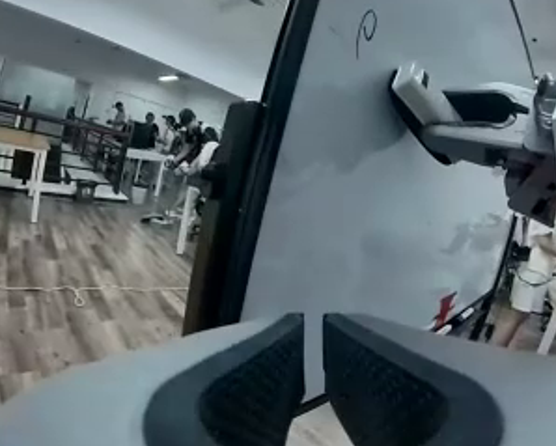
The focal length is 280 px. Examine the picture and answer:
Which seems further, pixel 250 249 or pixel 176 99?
pixel 176 99

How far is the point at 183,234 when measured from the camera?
3.12 m

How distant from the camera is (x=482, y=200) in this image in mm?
610

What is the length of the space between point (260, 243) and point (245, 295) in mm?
48

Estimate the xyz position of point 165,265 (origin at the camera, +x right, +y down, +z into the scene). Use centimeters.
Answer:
(-109.5, 42.9, 271.3)

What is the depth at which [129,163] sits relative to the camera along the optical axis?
426.3 cm

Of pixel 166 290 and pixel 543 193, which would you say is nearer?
pixel 543 193

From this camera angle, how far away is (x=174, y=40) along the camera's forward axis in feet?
11.89

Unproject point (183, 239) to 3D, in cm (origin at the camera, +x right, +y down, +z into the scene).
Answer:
(-104.3, 19.7, 311.5)

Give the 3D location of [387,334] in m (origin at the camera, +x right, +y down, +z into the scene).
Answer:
(0.035, 0.038, 0.088)

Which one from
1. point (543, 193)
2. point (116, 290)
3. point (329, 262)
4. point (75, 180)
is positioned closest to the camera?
point (543, 193)

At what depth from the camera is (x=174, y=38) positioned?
3.61m

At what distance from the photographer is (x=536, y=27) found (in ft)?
6.79

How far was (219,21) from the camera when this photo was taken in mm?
3827

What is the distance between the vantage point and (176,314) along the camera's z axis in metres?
2.04

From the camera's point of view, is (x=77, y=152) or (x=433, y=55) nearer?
(x=433, y=55)

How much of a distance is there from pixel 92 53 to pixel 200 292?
16.372 ft

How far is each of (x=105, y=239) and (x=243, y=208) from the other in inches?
125.90

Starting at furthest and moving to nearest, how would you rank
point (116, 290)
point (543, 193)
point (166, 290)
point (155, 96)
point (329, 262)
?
point (155, 96)
point (166, 290)
point (116, 290)
point (329, 262)
point (543, 193)

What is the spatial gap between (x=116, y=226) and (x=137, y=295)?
1.53 m

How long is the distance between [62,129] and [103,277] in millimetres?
3302

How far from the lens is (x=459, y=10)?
33.1 cm

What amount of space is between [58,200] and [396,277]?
4.38 meters
